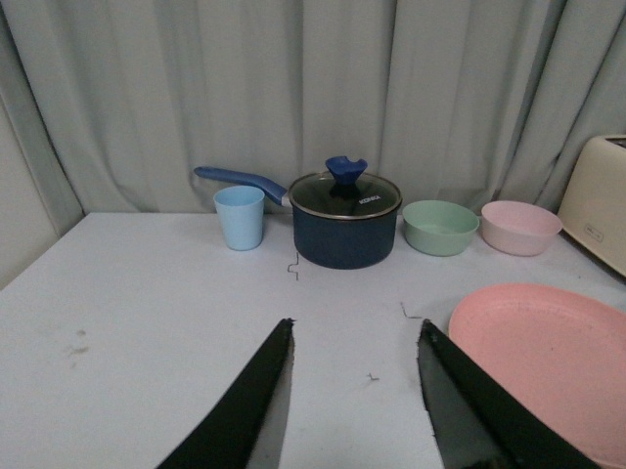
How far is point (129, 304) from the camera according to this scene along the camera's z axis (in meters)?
0.508

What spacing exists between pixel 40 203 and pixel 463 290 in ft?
2.141

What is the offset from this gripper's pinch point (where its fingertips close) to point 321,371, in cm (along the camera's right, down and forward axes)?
(0.0, 11.8, 31.0)

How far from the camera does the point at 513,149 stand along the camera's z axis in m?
0.640

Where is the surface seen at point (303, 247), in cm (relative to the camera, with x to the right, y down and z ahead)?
(-1.4, 1.1, 58.9)

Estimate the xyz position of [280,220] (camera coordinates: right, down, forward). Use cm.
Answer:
(-5.8, -3.5, 70.0)

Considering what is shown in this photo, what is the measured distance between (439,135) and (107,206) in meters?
0.592

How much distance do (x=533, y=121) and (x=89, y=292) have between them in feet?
2.296

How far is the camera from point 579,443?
334 millimetres

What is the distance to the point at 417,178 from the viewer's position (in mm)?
659

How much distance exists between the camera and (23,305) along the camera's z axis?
50.6cm

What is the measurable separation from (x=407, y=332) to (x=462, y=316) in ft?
0.214

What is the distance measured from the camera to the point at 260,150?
632 mm

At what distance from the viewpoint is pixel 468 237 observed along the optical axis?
58.9cm

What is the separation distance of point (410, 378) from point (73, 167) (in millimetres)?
623

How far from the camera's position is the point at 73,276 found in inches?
22.01

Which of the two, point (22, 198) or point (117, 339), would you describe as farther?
point (22, 198)

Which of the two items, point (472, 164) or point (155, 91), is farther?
point (472, 164)

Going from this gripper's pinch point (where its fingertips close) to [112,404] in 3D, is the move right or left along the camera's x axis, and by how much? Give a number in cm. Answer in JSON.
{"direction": "left", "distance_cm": 20.5}

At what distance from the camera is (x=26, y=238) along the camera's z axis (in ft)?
1.934

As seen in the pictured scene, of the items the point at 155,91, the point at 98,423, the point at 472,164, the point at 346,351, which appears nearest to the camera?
the point at 98,423

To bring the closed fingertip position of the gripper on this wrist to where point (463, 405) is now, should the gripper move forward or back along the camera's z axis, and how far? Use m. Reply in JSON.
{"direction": "back", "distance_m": 0.027}

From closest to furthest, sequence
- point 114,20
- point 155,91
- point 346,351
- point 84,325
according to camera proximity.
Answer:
point 346,351 < point 84,325 < point 114,20 < point 155,91

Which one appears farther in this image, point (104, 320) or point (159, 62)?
point (159, 62)

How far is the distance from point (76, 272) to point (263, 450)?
0.603 meters

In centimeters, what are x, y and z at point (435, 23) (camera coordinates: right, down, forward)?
(16.6, -29.2, 52.2)

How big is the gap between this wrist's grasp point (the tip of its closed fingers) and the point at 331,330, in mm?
373
